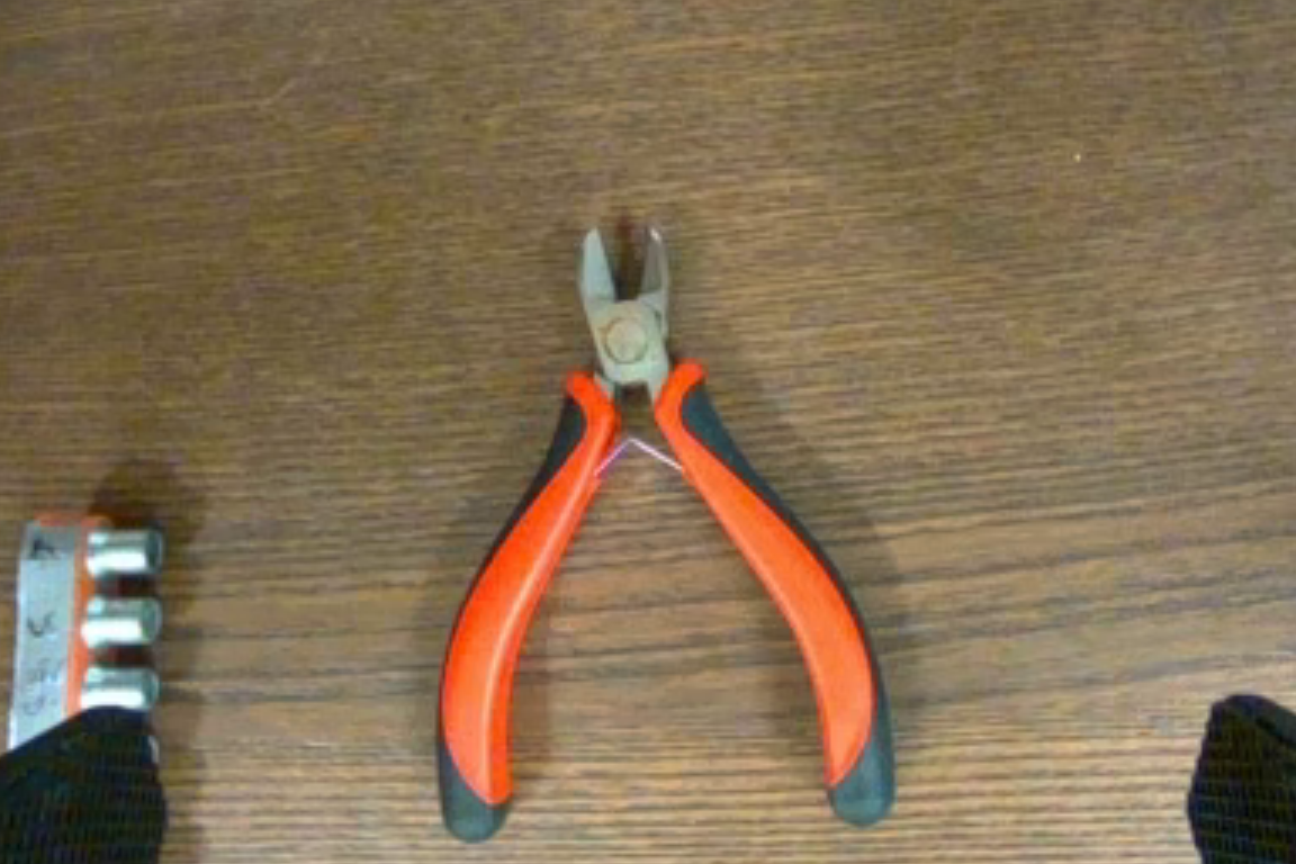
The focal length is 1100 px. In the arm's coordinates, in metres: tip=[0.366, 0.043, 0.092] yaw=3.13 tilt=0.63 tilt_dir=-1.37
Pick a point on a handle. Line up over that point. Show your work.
Handle: at (798, 575)
Where the gripper would land: (769, 658)
Gap right in the image ≈ 0.006 m
Gap up in the image ≈ 0.014 m
Image right, in the arm's axes = (cos(yaw), sin(yaw)) = (cos(3.13), sin(3.13)) = (-1.000, 0.012)
Image up, in the arm's axes = (-sin(yaw), cos(yaw)) = (-0.012, -1.000)
Move = gap right * image right + gap up * image up = 0.006 * (-1.000, 0.012) + 0.014 * (-0.012, -1.000) = (-0.006, -0.014) m
Target = tip + move = (0.366, 0.043) + (-0.006, -0.014) = (0.360, 0.029) m
Distance to move = sqrt((-0.006)^2 + (-0.014)^2) = 0.015 m
Lined up already (within 0.02 m)? 0.015 < 0.02, so yes
